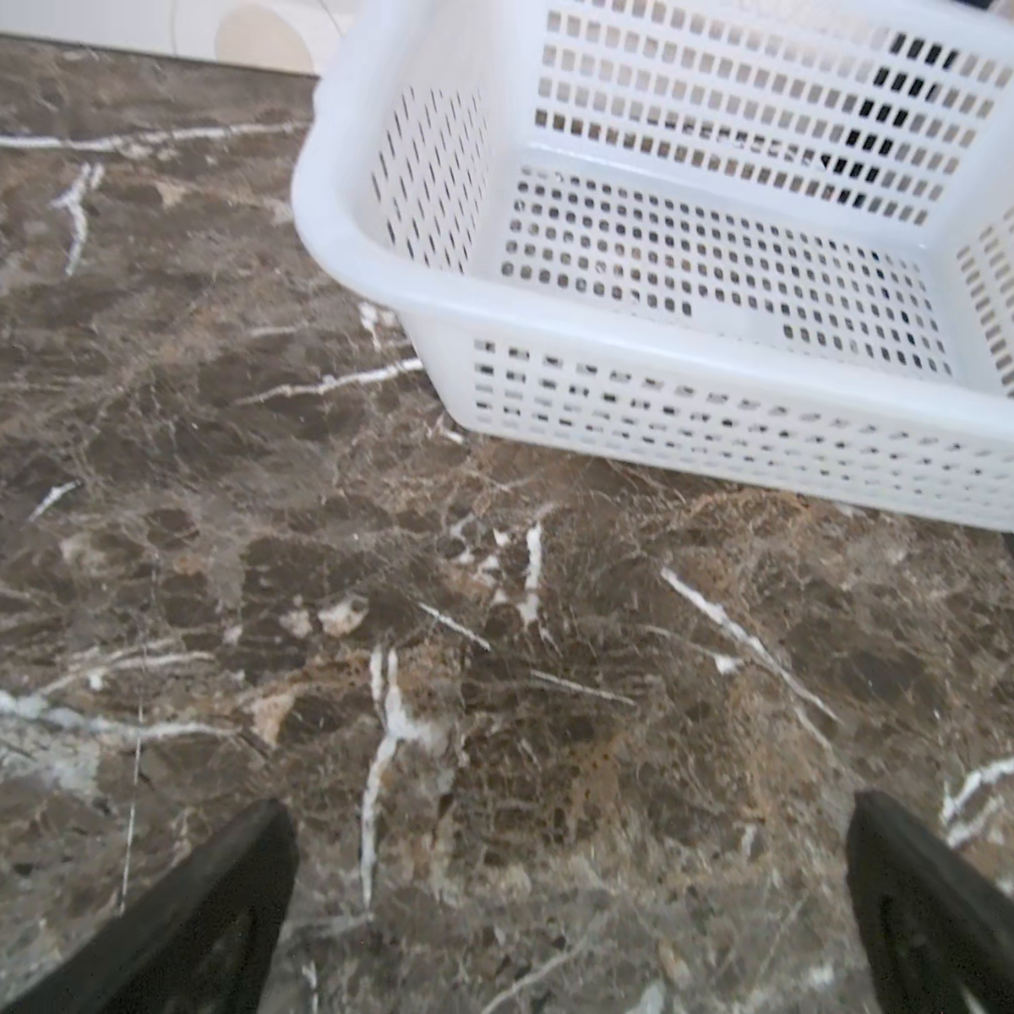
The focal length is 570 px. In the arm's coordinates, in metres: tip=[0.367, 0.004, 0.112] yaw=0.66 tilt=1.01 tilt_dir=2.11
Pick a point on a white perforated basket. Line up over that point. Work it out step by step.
White perforated basket: pixel (638, 329)
Spot straight below the gripper: (512, 843)
Error right in the image ≈ 0.016 m
Error up in the image ≈ 0.105 m
Image right, in the arm's axes = (cos(yaw), sin(yaw)) = (cos(0.66), sin(0.66)) = (0.790, 0.613)
Image up, in the arm's axes = (-sin(yaw), cos(yaw)) = (-0.613, 0.790)
Move = error right × image right + error up × image up = 0.016 × (0.790, 0.613) + 0.105 × (-0.613, 0.790) = (-0.052, 0.093) m
Goal = tip + move = (0.367, 0.004) + (-0.052, 0.093) = (0.315, 0.097) m
Distance to move = √((-0.052)² + 0.093²) = 0.107 m
Lined up before the move (within 0.02 m)? 0.107 ≥ 0.02, so no
